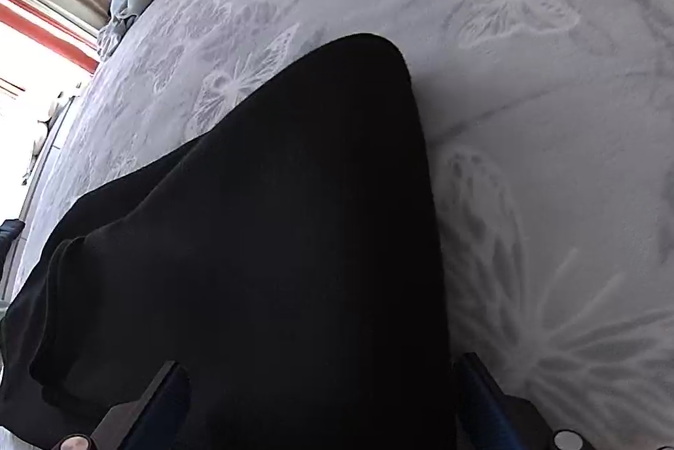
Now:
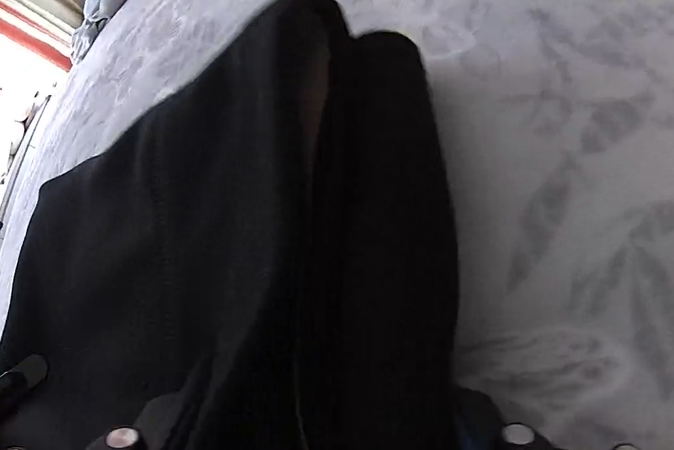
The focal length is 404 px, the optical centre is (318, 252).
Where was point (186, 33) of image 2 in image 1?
[235, 17]
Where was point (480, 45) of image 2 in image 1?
[587, 22]
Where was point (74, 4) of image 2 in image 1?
[97, 6]
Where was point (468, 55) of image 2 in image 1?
[577, 31]
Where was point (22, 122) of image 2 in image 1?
[45, 123]
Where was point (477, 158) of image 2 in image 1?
[610, 131]
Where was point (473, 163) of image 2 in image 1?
[606, 135]
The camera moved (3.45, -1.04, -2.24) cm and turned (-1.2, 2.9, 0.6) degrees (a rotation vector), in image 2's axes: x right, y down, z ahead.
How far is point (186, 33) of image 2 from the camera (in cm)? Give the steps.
Match in image 1: (235, 17)
Lens distortion: too large to triangulate
Depth ≈ 35.5 cm
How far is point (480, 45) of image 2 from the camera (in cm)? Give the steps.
Match in image 1: (587, 22)
Lens distortion: too large to triangulate
Depth ≈ 14.0 cm
